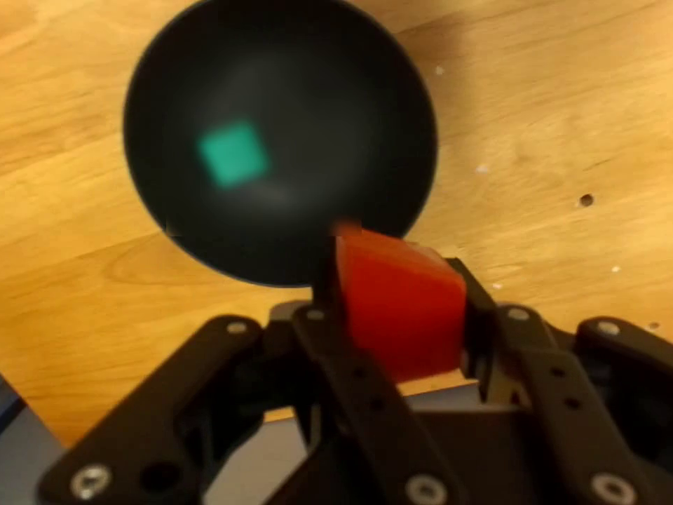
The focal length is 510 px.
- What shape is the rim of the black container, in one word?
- Round
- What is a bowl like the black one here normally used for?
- It is normally used for holding or serving food.
- depth of the orange-red cube at (409,315)
Give it in centimetres. Roughly is fine.
- Roughly 14 centimetres
- Where along the depth axis is the spot at (301,216), counting from the camera? Give it in centimetres. Roughly is fine.
- Roughly 35 centimetres
- distance from the spot at (518,251) to the orange-red cube at (409,315)? Give it in centimetres. Roughly is fine.
- Roughly 27 centimetres
- Which is farther out, the spot at (518,251) or the spot at (207,367)?
- The spot at (518,251)
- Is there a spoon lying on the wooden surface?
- No, there is no spoon on the wooden surface.
